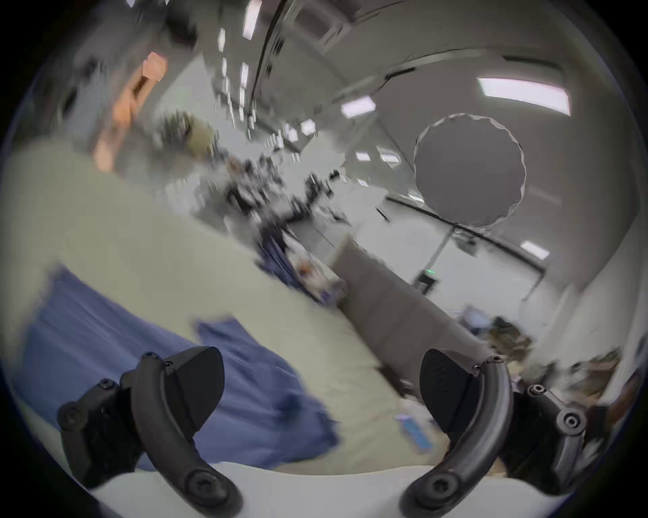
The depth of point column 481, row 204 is 926 mm.
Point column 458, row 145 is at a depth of 938 mm.
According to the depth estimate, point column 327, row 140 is 5590 mm from the camera.
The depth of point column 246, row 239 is 2953 mm.
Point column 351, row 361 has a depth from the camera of 711 mm.
